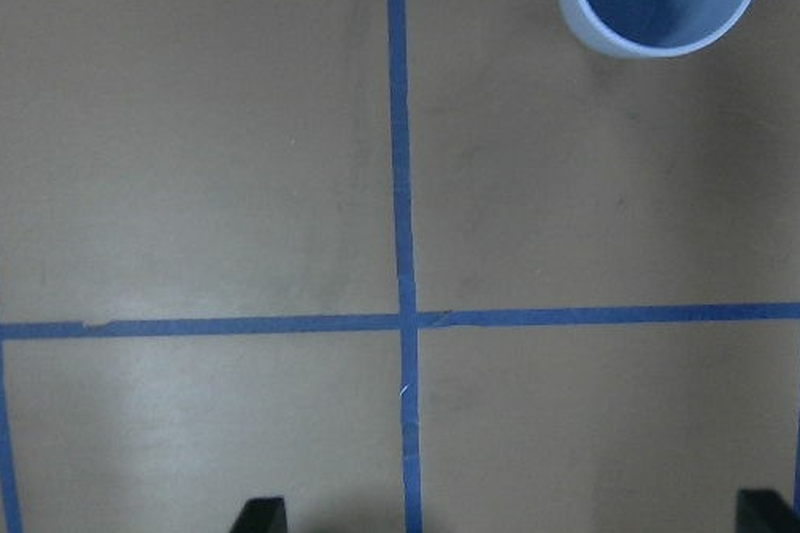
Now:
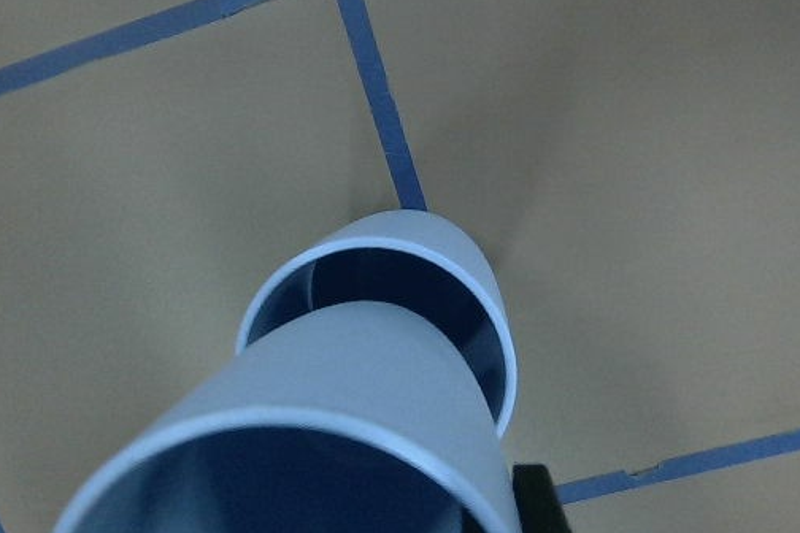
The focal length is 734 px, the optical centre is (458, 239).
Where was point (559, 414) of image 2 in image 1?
[43, 268]
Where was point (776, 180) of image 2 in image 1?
[218, 133]
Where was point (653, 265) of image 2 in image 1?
[126, 172]
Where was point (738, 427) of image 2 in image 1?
[170, 307]
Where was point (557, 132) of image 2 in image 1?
[74, 59]
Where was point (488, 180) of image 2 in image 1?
[19, 80]
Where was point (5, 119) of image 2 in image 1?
out of view
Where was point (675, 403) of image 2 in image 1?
[127, 279]
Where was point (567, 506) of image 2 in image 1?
[39, 341]
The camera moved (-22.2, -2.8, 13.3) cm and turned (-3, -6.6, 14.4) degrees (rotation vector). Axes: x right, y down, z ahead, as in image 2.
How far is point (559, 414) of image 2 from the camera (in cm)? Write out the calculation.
Same point in image 1: (43, 268)
Lens distortion: small
With the camera's turn undone = (43, 268) rotated by (3, 6.6, -14.4) degrees = (163, 316)
Shift in x = 163 - 559 = -396 px
Pixels from centre = 163 - 458 = -295 px
Depth = (focal length * move right - pixels from centre * move ahead) / shift = (734 * (-22.2) - (-295) * 13.3) / (-396) = (-16294.8 - (-3923.5)) / (-396) = -12371.3 / (-396) = 31.2 cm
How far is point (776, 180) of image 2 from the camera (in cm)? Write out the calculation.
Same point in image 1: (218, 133)
Lens distortion: small
With the camera's turn undone = (218, 133) rotated by (3, 6.6, -14.4) degrees = (284, 149)
Shift in x = 284 - 776 = -492 px
Pixels from centre = 284 - 458 = -174 px
Depth = (focal length * move right - pixels from centre * move ahead) / shift = (734 * (-22.2) - (-174) * 13.3) / (-492) = (-16294.8 - (-2314.2)) / (-492) = -13980.6 / (-492) = 28.4 cm
